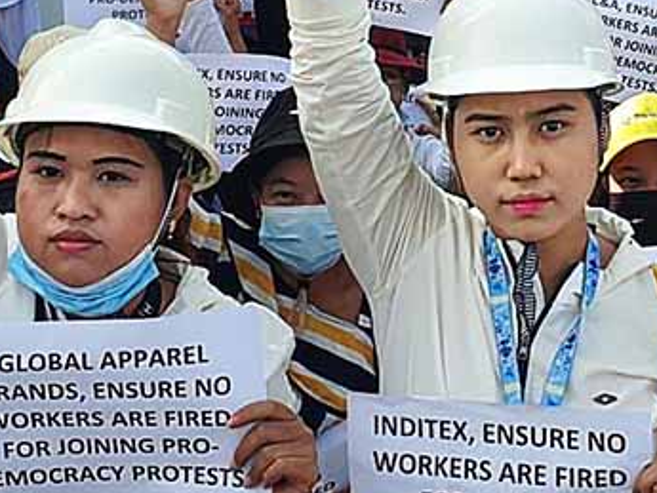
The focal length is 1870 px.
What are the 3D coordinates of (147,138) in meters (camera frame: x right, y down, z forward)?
(-0.33, -0.20, 3.43)

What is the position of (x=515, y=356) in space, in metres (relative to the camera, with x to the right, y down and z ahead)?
(0.34, 0.20, 3.38)

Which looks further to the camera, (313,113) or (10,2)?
(10,2)

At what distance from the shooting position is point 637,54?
17.8 ft

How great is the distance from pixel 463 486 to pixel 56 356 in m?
0.74

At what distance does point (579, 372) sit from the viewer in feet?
11.0

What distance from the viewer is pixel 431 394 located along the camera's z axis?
11.1 ft

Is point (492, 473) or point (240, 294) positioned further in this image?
point (240, 294)

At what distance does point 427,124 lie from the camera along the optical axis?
550 centimetres

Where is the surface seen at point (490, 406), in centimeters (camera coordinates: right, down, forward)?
(28, 28, 327)

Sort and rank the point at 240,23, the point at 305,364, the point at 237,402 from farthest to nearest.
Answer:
the point at 240,23 > the point at 305,364 > the point at 237,402

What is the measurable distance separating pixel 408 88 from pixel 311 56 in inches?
83.3

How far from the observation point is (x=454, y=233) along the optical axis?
3.51 metres

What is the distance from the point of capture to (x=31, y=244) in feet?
11.1

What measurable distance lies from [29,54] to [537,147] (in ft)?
5.56

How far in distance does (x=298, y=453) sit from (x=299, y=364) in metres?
1.22

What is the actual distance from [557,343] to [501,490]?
11.3 inches

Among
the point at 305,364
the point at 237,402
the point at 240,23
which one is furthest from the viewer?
the point at 240,23

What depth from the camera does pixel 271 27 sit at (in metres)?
5.65

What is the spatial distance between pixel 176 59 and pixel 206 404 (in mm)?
668

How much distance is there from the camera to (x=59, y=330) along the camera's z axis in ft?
10.6

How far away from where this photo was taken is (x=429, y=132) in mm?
5409
